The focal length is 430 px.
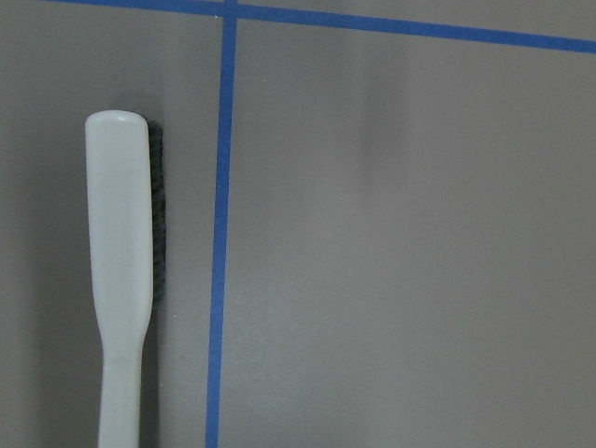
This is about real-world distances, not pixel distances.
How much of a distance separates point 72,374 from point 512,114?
0.398 meters

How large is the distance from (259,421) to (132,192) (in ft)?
0.677

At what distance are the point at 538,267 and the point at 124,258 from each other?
32.2 centimetres

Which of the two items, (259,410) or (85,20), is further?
(259,410)

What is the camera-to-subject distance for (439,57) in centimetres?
33.1

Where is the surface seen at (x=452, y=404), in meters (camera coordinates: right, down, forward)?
(0.130, 0.152, 0.363)

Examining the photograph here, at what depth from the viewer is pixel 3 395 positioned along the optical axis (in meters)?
0.327

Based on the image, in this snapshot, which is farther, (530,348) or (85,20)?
(530,348)

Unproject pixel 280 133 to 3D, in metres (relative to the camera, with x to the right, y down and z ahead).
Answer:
(-0.013, -0.069, 0.327)

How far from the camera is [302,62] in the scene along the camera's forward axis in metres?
0.323

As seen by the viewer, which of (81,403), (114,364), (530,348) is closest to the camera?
(114,364)

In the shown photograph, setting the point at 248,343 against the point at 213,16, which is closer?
the point at 213,16

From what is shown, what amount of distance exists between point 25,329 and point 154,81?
208mm

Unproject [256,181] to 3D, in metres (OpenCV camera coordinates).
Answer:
(-0.032, -0.032, 0.329)

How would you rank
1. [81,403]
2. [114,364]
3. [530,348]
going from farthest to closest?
[530,348] → [81,403] → [114,364]

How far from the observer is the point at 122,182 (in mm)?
282

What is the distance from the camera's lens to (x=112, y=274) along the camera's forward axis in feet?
0.946

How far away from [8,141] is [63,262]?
0.094 m

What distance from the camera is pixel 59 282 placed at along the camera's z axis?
0.323 m

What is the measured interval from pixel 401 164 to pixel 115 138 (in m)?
0.207

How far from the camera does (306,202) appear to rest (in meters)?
0.334

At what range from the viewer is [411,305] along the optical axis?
1.151 feet

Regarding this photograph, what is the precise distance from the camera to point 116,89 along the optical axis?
0.312m
